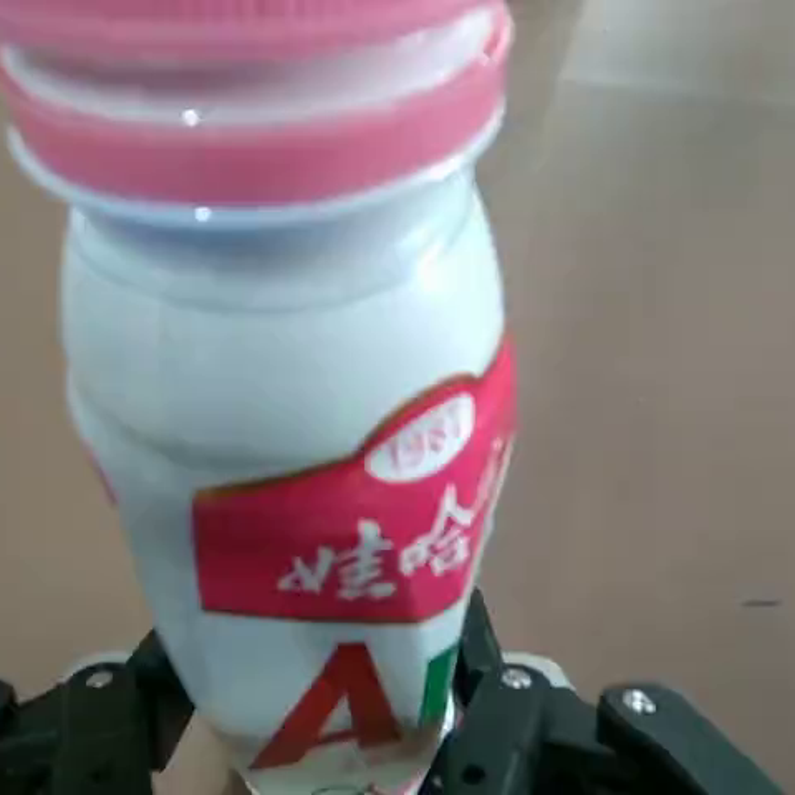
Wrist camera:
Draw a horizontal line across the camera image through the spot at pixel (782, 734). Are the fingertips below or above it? The fingertips appear above the spot at pixel (782, 734) in the camera image.
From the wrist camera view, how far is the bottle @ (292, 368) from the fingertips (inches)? Around 4.5 inches to the bottle @ (292, 368).
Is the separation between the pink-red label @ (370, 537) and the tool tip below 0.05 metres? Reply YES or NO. NO
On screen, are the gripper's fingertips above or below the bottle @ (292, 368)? In the camera image, the gripper's fingertips are below the bottle @ (292, 368).
